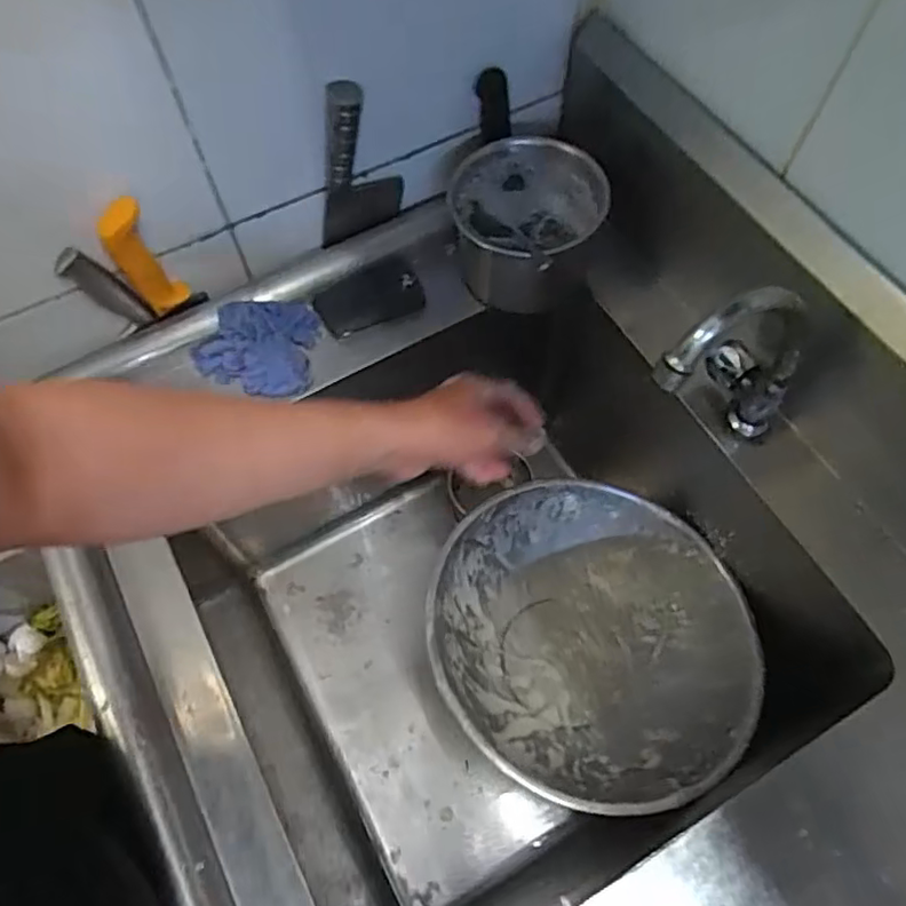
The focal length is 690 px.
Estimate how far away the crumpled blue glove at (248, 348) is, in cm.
70.6
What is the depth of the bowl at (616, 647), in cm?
75.9
